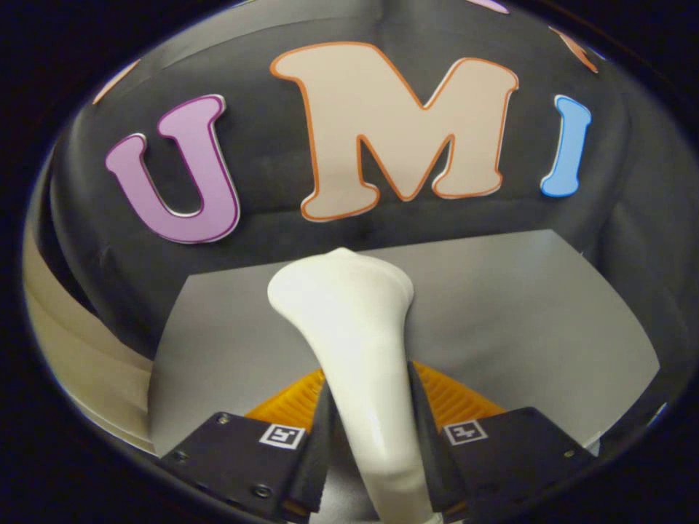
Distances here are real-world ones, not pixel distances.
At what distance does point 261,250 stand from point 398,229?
25.6 centimetres

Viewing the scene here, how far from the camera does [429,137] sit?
0.286 meters

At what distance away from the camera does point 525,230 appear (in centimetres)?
43.9

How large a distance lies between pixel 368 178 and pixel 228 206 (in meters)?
0.229

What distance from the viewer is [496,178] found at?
0.343m

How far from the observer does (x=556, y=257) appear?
0.228 metres

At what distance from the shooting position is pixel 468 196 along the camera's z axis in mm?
367

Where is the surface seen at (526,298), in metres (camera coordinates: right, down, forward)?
(0.173, 0.040, 0.186)

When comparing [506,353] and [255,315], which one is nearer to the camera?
[506,353]

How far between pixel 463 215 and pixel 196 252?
535 mm

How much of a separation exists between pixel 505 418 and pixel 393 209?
36.4cm

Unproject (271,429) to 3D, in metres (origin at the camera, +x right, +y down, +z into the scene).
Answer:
(-0.031, 0.067, 0.061)

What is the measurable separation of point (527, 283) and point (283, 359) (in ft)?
0.827

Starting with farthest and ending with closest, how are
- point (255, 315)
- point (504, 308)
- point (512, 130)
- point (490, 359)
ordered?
point (512, 130), point (255, 315), point (504, 308), point (490, 359)

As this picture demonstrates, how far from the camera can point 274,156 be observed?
0.295 metres

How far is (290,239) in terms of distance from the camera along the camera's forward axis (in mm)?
411

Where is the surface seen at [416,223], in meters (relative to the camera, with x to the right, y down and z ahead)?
(0.115, -0.079, 0.401)

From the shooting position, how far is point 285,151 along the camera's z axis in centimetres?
28.9

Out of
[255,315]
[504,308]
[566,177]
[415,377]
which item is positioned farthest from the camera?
[566,177]

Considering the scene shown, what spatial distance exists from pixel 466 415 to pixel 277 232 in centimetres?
39.4

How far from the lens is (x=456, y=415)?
2.77 inches

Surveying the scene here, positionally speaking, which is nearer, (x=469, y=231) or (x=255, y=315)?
(x=255, y=315)

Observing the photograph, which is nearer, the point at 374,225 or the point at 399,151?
the point at 399,151
